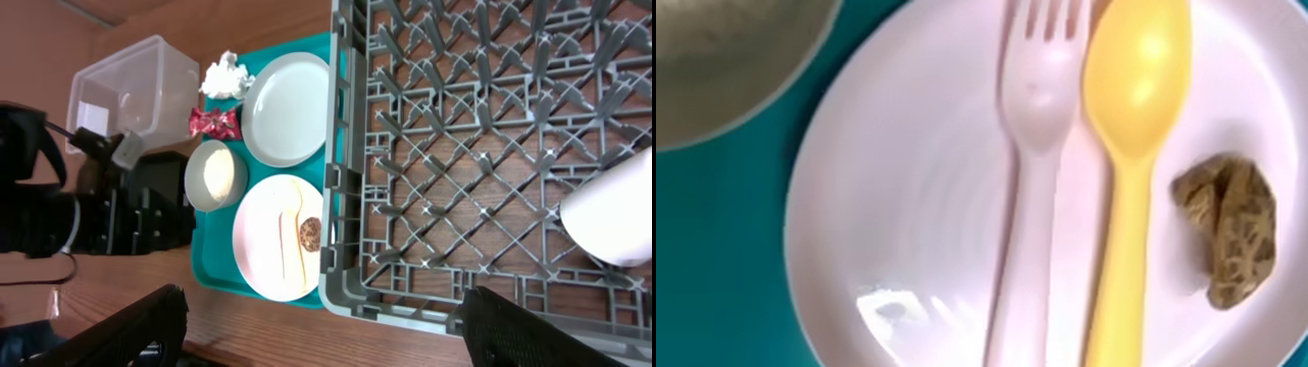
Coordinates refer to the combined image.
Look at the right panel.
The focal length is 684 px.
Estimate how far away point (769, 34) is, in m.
0.192
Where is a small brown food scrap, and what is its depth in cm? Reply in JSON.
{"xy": [1231, 227], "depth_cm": 21.5}
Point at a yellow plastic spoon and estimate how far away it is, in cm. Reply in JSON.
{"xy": [1133, 164], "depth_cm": 21.8}
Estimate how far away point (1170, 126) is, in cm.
21.2
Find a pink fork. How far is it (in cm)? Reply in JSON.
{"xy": [1030, 185], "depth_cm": 22.6}
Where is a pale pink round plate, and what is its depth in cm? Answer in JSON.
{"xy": [925, 248], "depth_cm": 23.4}
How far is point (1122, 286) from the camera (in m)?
0.238
